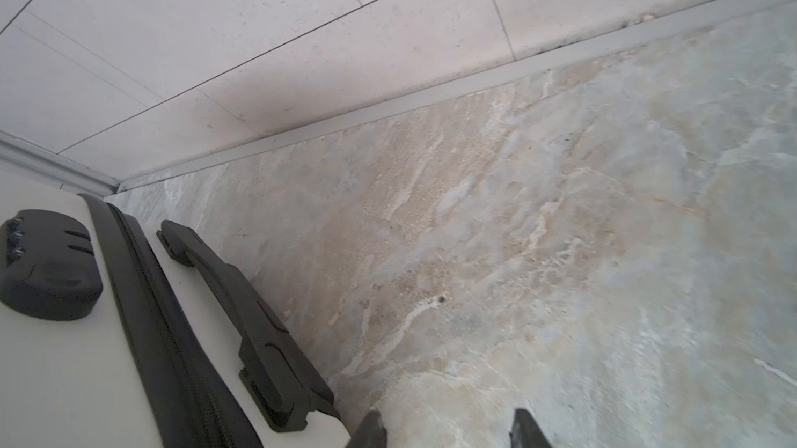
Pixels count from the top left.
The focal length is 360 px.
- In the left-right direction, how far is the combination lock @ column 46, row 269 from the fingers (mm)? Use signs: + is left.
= 172
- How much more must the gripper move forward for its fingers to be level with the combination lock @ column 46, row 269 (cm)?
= 7.5
